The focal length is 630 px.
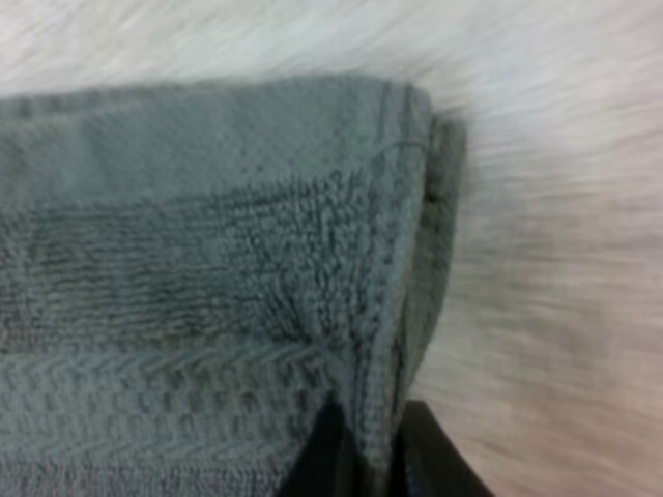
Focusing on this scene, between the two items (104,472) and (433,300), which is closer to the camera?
(433,300)

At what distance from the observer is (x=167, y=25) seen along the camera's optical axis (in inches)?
5.11

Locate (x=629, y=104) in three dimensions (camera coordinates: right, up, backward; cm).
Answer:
(4.9, 2.6, -10.8)

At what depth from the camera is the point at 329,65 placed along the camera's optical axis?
0.123 metres

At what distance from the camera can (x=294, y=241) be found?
0.126m

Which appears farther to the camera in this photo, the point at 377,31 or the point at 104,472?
the point at 104,472

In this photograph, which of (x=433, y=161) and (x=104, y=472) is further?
(x=104, y=472)

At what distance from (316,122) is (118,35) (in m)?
0.047

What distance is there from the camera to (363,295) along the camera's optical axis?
0.402ft

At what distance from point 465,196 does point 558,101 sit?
0.074ft

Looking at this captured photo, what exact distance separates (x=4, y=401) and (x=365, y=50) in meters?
0.117

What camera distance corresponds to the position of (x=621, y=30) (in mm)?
107

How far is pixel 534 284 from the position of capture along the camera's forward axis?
0.392ft

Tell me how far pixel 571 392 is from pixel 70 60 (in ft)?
0.405

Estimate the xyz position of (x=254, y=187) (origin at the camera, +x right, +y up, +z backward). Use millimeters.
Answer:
(-17, 14, -126)

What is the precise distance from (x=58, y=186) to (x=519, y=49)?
0.099 m

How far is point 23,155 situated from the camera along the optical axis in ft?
0.463

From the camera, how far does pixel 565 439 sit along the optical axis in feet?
0.410

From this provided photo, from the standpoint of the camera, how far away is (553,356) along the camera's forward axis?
4.80 inches

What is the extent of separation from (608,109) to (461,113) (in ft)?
0.082

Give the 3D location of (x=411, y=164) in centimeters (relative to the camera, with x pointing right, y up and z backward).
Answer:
(1.3, 1.7, -11.6)
